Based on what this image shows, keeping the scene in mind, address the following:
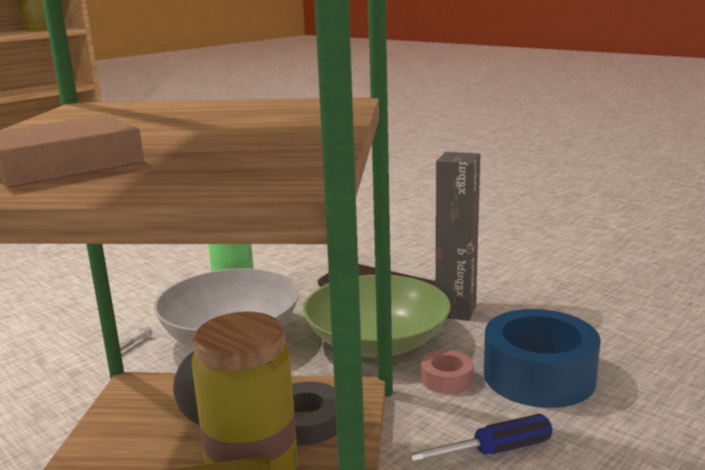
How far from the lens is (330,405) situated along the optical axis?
0.621m

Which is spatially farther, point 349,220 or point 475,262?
point 475,262

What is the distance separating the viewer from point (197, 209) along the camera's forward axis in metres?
0.335

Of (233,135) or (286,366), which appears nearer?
(233,135)

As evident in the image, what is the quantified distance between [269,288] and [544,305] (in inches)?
13.08

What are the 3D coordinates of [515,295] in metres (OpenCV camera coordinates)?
(0.204, 0.076, 0.894)

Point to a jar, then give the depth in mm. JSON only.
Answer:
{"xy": [244, 390], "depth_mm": 503}

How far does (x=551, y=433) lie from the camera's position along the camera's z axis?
2.016 ft

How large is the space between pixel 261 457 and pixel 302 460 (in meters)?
0.072

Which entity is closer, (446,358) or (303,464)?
(303,464)

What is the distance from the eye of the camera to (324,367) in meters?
0.750

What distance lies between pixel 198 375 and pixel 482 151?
45.83 inches

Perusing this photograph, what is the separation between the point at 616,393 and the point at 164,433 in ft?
1.387

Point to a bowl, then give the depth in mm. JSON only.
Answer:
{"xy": [223, 298], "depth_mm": 861}

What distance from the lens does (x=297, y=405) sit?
64.3cm

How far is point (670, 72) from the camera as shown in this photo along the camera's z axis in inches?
99.02

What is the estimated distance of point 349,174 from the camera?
0.317m

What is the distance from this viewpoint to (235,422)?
1.679 feet

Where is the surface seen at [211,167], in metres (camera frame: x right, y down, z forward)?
(-0.080, -0.038, 0.404)
